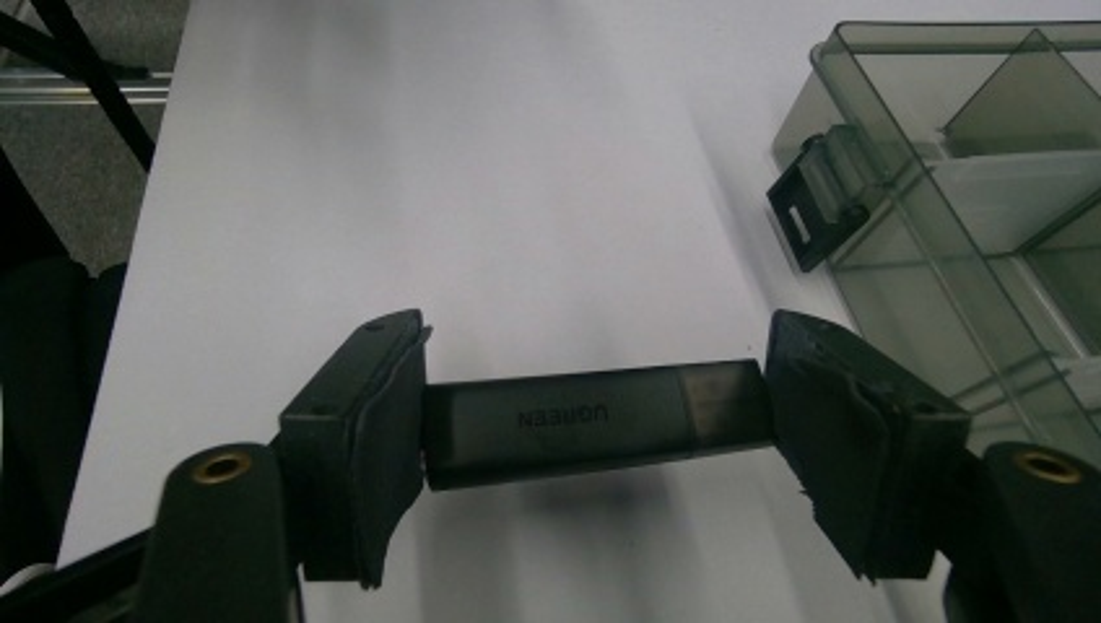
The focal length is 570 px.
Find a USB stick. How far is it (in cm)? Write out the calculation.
Position in the image: (590, 424)
Edges: (423, 439), (766, 400)
Apparent size = √((766 − 423)² + (439 − 400)²) = 345 px
Physical size ≈ 5.4 cm
Depth = focal length × physical size ÷ apparent size = 570 × 5.4 ÷ 345 = 8.9 cm
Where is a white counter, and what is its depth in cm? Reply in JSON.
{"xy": [455, 195], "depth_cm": 15.6}
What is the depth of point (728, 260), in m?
0.156
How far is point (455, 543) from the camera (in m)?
0.113
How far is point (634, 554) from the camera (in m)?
0.115
